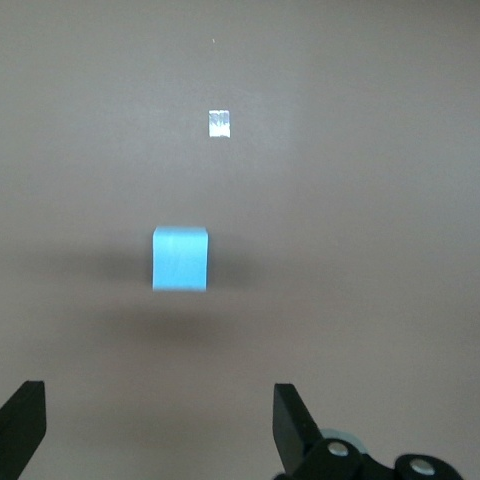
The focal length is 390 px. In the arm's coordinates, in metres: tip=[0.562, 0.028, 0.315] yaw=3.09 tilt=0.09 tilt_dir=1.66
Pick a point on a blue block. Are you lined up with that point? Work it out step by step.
Blue block: at (180, 247)
Going straight down, the gripper lands at: (172, 257)
Gap right in the image ~ 0.008 m
Gap up in the image ~ 0.010 m
Image right, in the arm's axes = (cos(yaw), sin(yaw)) = (cos(3.09), sin(3.09)) = (-0.999, 0.052)
Image up, in the arm's axes = (-sin(yaw), cos(yaw)) = (-0.052, -0.999)
Move = gap right * image right + gap up * image up = 0.008 * (-0.999, 0.052) + 0.010 * (-0.052, -0.999) = (-0.009, -0.010) m
Target = tip + move = (0.562, 0.028) + (-0.009, -0.010) = (0.553, 0.018) m
Distance to move = sqrt((-0.009)**2 + (-0.010)**2) = 0.013 m
Lined up (within 0.02 m)? 0.013 < 0.02, so yes
